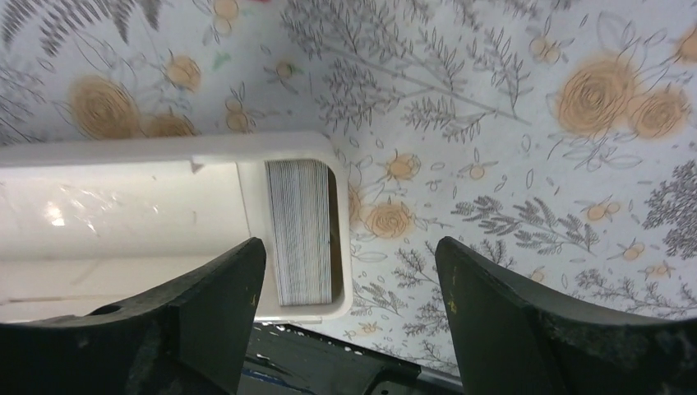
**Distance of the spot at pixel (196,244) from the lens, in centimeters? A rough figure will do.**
Approximately 24 centimeters

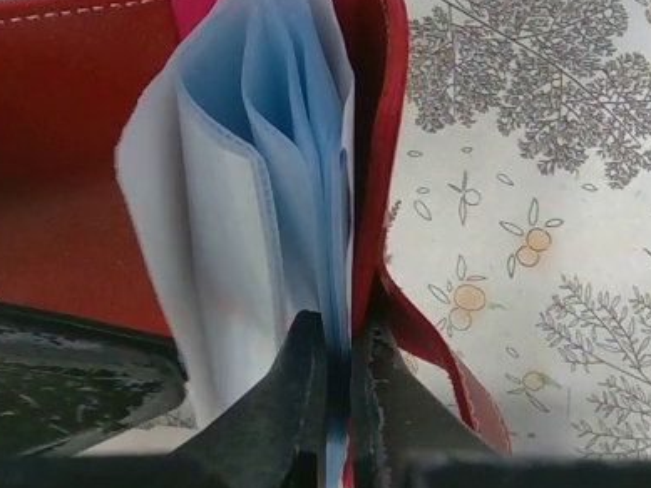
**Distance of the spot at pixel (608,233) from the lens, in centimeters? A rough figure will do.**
Approximately 28 centimeters

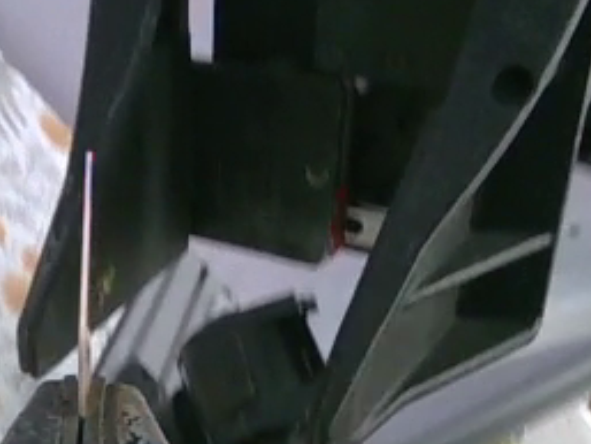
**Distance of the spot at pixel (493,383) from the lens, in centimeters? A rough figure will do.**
Approximately 87 centimeters

